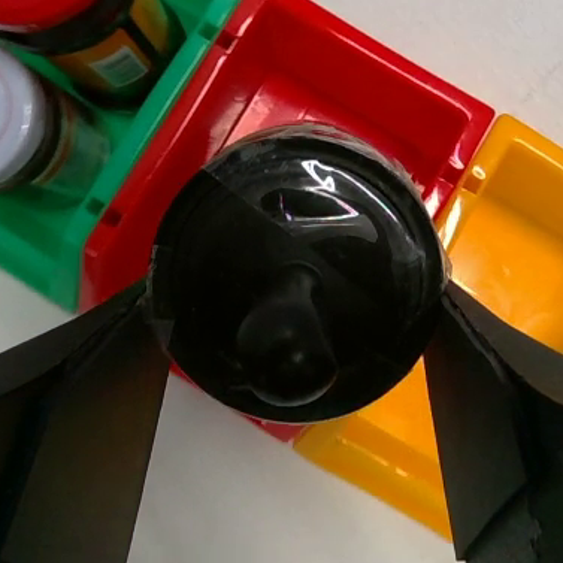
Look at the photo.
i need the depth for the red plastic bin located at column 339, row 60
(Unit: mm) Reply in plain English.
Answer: Along the camera's viewing axis, the red plastic bin located at column 339, row 60 is 265 mm out.
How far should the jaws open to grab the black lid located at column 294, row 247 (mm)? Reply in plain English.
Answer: To grasp the black lid located at column 294, row 247, the gripper must open about 60 mm.
